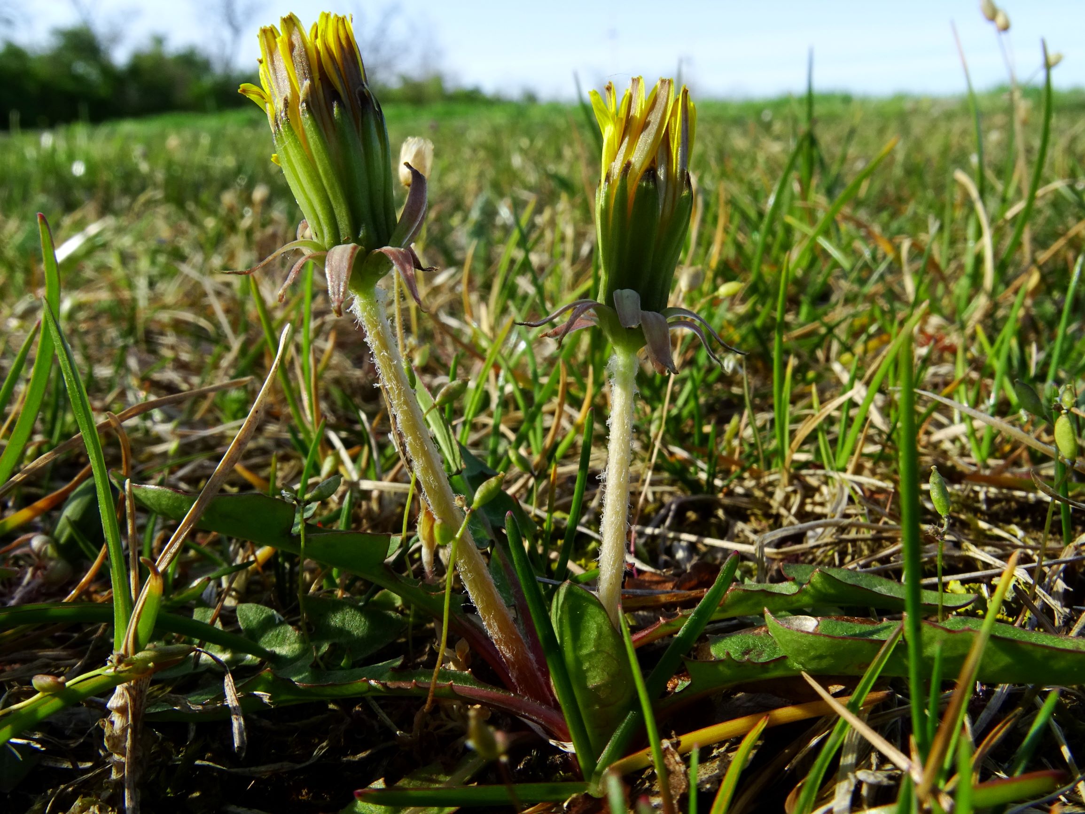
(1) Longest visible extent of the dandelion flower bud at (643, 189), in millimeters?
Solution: 20 millimeters
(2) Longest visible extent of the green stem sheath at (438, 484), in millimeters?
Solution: 41 millimeters
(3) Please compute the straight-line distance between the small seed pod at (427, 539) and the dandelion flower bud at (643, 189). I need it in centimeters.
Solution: 4.1 centimeters
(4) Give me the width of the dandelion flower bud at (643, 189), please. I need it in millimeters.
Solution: 8 millimeters
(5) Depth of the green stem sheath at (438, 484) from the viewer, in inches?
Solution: 4.0 inches
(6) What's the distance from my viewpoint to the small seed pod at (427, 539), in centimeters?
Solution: 10.5 centimeters
